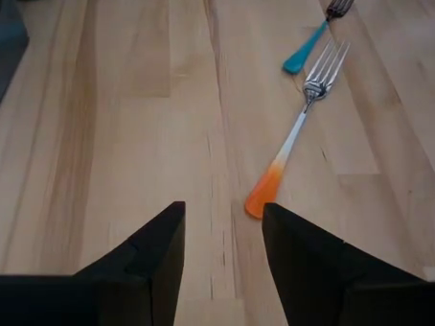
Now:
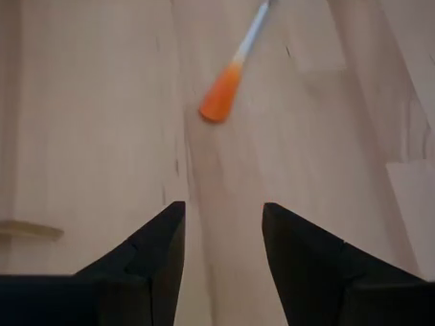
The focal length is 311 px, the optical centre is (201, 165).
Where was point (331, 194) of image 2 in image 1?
hidden
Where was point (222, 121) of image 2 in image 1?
hidden
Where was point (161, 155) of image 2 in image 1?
[209, 247]
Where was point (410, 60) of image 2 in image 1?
out of view
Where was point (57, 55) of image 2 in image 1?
[123, 149]
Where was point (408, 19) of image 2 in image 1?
[433, 129]
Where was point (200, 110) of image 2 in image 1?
[246, 206]
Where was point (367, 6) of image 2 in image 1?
[394, 116]
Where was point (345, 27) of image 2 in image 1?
[375, 134]
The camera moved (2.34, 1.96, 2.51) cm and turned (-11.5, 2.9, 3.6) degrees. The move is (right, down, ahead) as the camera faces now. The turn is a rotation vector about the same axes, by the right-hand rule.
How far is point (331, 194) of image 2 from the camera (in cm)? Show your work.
Match in image 1: hidden, so can't triangulate
Depth ~ 21.1 cm
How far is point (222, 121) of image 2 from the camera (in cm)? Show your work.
Match in image 1: hidden, so can't triangulate
Depth ~ 21.9 cm
